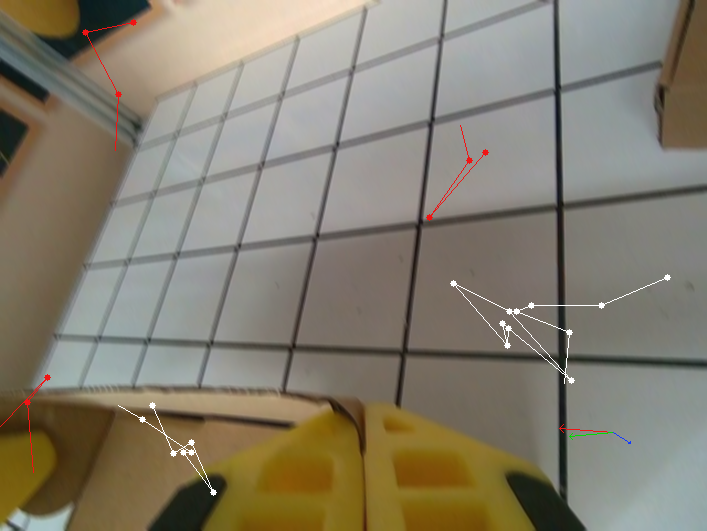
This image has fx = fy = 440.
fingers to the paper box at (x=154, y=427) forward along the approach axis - 0.06 m
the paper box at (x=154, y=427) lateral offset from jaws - left by 0.08 m
